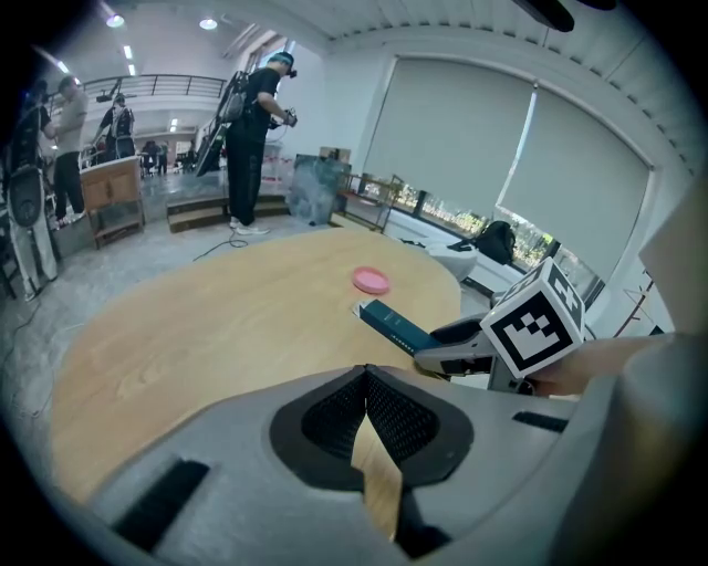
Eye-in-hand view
In camera coordinates, the spot at <259, 258> has a depth of 33.4 cm.
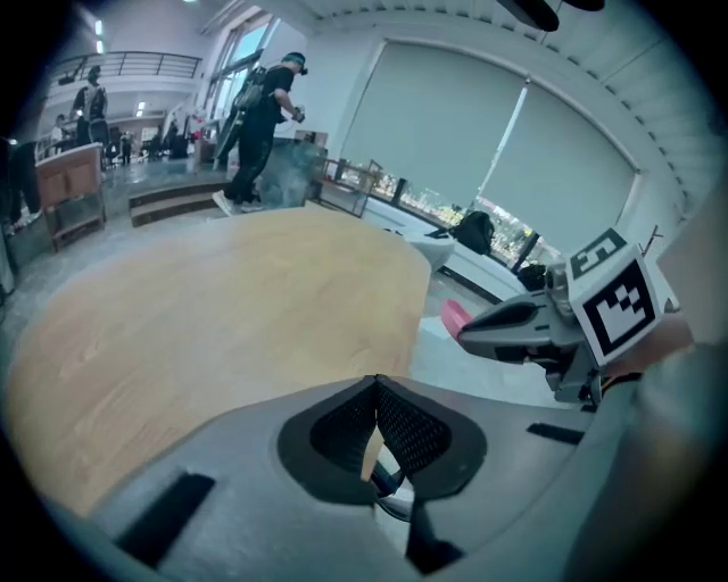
In camera coordinates, the spot at <454, 151> has a depth of 142.3 cm.
